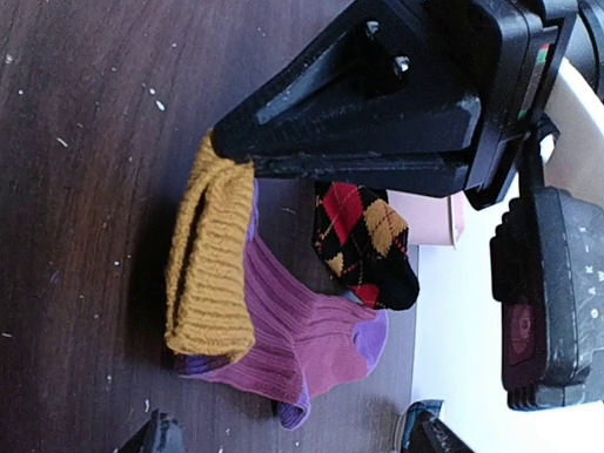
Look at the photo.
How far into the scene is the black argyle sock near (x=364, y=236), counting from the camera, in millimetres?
Roughly 274 millimetres.

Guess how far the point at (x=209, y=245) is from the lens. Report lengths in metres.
Maybe 0.106 metres.

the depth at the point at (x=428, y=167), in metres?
Roughly 0.119 metres.

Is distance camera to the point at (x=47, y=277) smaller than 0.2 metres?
yes

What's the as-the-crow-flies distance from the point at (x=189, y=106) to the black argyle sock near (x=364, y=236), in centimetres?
I get 15.2 centimetres.

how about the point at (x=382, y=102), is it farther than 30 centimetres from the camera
no

